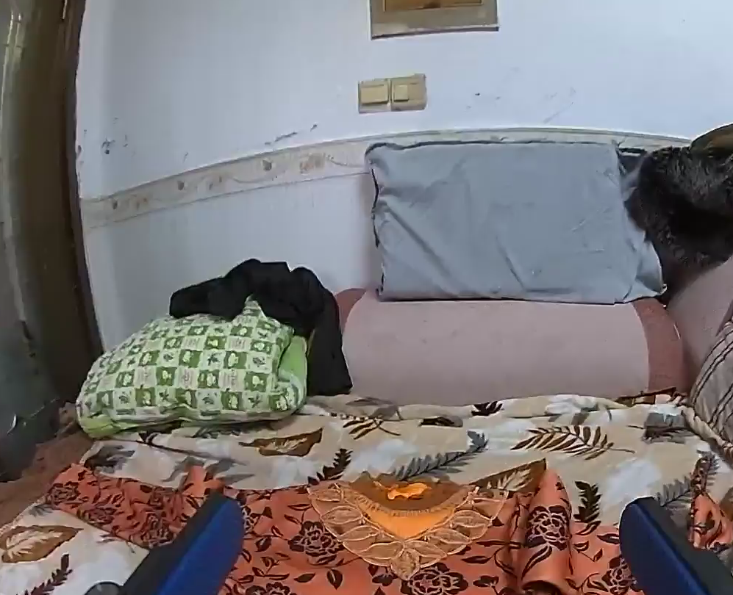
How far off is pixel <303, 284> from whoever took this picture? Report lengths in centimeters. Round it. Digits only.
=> 97
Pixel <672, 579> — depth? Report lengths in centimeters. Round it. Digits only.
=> 7
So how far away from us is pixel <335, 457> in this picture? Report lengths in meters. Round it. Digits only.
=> 0.72
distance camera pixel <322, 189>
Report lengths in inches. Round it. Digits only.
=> 45
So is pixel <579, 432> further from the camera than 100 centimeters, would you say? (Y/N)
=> N.
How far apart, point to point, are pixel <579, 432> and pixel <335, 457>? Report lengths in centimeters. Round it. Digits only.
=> 43
